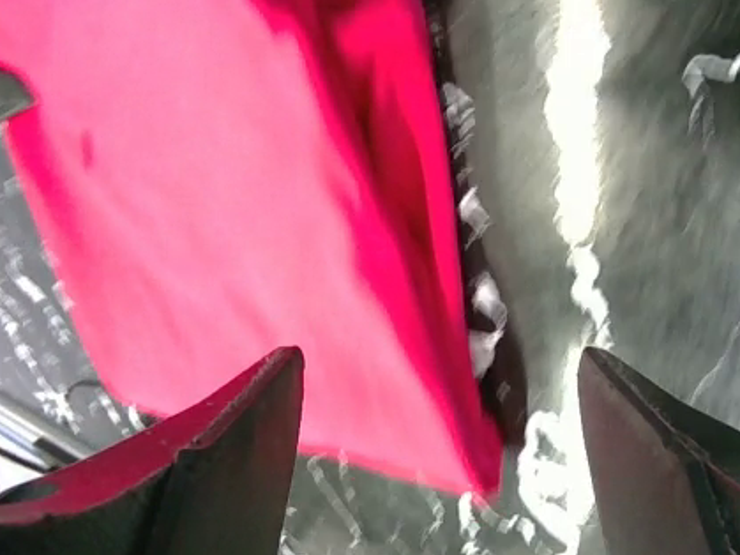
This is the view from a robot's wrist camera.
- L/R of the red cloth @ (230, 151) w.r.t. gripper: Left.
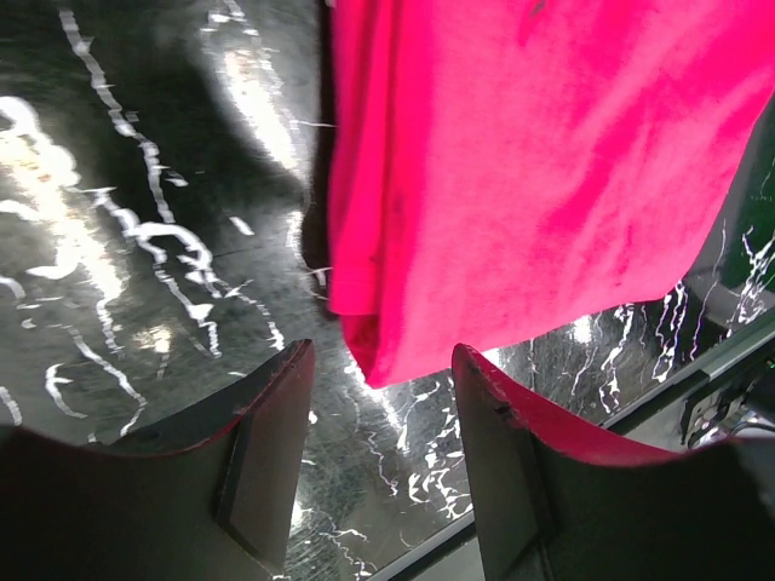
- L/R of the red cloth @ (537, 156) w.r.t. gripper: Right.
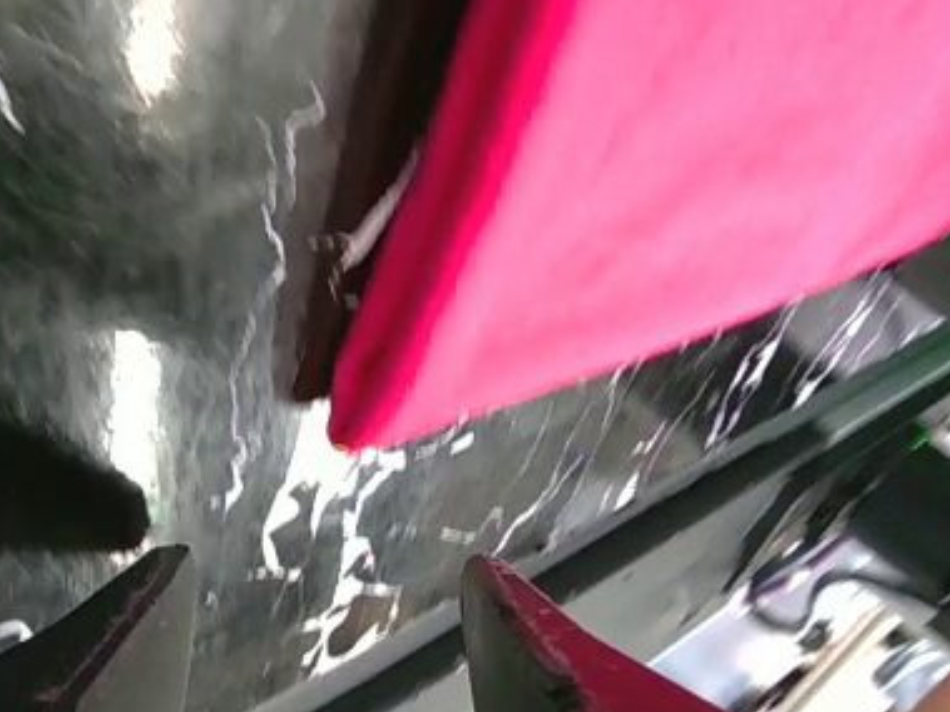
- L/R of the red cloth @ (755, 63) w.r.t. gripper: Right.
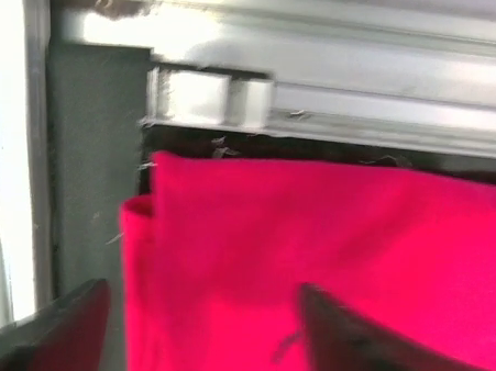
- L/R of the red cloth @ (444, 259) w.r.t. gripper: Right.
